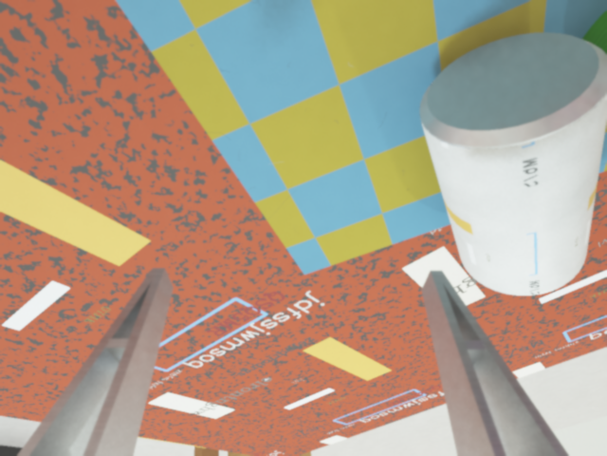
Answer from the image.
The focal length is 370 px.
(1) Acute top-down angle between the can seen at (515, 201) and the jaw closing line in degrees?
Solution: 62
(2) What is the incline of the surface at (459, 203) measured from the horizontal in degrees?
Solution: 66
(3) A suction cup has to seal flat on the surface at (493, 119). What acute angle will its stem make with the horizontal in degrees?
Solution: 0
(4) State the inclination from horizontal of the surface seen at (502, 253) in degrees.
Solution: 35
